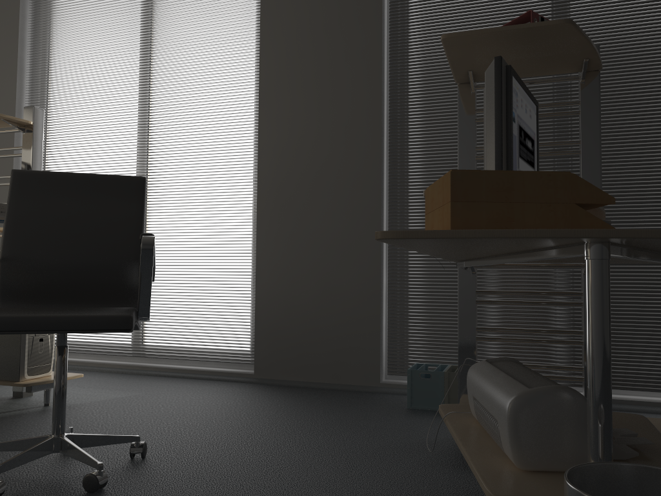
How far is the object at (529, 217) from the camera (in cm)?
116.5
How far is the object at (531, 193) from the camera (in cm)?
116.8
